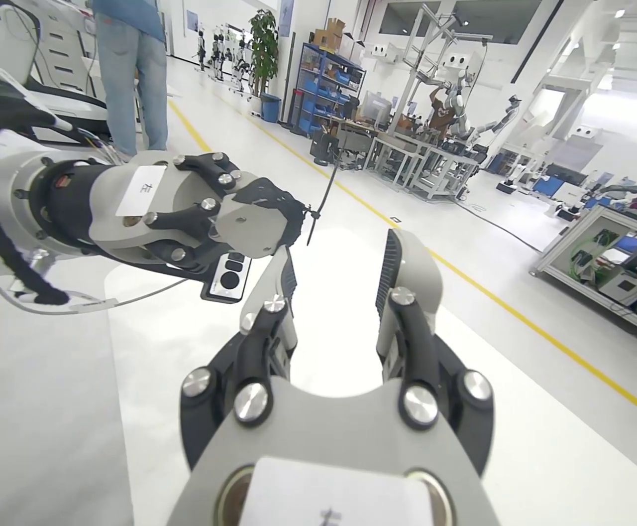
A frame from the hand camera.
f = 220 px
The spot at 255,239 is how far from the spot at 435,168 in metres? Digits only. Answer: 4.42
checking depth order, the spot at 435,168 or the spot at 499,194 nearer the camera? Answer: spot at 435,168
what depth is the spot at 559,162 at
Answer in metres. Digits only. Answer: 4.83
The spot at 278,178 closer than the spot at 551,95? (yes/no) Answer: yes
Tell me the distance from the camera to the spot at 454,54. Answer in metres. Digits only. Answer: 3.55
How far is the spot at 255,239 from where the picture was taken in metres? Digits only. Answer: 0.14
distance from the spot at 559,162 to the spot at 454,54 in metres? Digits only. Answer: 3.45
